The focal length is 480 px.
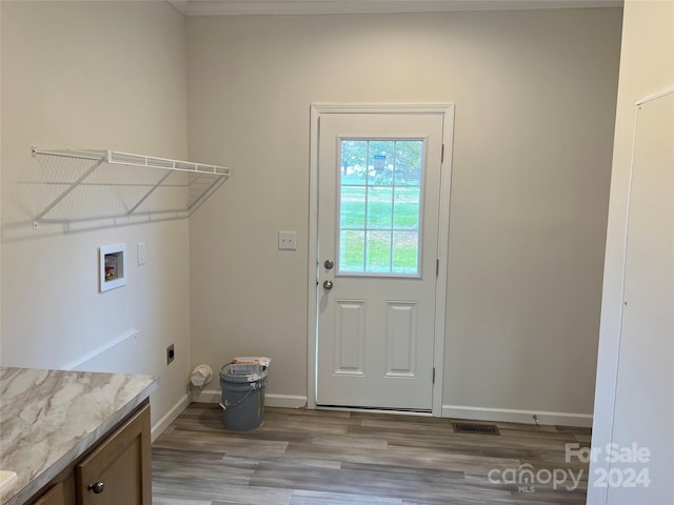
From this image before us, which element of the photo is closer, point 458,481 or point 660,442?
point 660,442

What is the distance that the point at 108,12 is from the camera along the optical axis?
2.23m

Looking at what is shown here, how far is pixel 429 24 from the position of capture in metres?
2.89

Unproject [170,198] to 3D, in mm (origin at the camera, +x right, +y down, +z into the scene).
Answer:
(-1015, -330, 2916)

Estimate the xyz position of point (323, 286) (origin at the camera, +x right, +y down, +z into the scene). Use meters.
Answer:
(-0.09, 0.22, 3.15)

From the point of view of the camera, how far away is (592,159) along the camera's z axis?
2877 millimetres

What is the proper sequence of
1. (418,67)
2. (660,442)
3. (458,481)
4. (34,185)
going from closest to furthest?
(660,442) → (34,185) → (458,481) → (418,67)

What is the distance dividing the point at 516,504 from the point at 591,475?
18.3 inches

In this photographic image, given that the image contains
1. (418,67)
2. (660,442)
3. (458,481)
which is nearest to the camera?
(660,442)

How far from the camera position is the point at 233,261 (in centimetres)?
319

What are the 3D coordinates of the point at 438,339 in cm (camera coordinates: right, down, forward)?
(66, 56, 311)

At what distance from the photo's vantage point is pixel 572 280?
117 inches

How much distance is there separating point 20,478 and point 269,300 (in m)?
2.25

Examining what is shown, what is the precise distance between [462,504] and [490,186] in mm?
1773

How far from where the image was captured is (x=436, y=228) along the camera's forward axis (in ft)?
9.86

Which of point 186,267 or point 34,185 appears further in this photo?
point 186,267

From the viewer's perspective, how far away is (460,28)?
2.87 metres

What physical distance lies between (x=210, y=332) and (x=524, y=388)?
6.92ft

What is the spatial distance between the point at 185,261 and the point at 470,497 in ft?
7.10

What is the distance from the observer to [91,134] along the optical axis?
7.00 ft

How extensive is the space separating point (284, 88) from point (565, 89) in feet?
5.55

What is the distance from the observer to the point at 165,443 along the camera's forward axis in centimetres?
277
